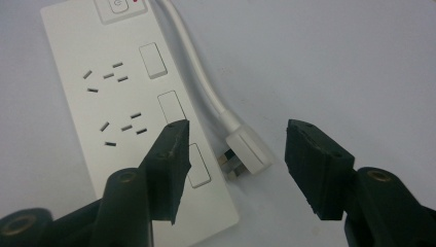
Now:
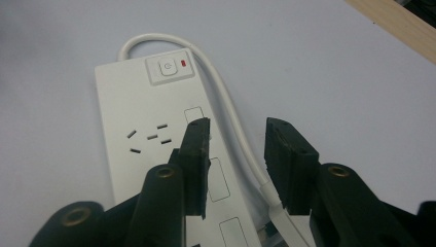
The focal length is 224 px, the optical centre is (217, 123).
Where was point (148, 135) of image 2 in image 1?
[104, 74]
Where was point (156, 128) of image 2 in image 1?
[112, 67]
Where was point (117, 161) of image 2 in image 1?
[76, 102]
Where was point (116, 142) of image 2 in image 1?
[73, 84]
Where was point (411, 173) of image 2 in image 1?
[372, 95]
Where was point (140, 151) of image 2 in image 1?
[98, 91]
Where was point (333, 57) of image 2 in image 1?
out of view
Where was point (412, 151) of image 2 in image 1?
[375, 75]
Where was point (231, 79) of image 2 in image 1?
[191, 15]
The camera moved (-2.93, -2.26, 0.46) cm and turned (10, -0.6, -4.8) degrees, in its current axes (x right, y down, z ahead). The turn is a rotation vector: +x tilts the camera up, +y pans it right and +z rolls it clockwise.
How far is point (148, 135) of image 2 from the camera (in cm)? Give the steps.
Same point in image 1: (104, 74)
Lens distortion: small
Without the rotation = (104, 74) rotated by (-10, 0.6, 4.8) degrees = (113, 105)
Shift in x = 113 - 148 = -35 px
Pixels from centre = 113 - 217 = -104 px
Depth = (focal length * move right - pixels from centre * move ahead) / shift = (224 * (-2.93) - (-104) * 0.46) / (-35) = (-656.32 - (-47.84)) / (-35) = -608.48 / (-35) = 17.4 cm
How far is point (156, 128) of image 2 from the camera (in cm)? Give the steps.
Same point in image 1: (112, 67)
Lens distortion: small
Without the rotation = (112, 67) rotated by (-10, 0.6, 4.8) degrees = (121, 99)
Shift in x = 121 - 156 = -35 px
Pixels from centre = 121 - 217 = -96 px
Depth = (focal length * move right - pixels from centre * move ahead) / shift = (224 * (-2.93) - (-96) * 0.46) / (-35) = (-656.32 - (-44.16)) / (-35) = -612.16 / (-35) = 17.5 cm
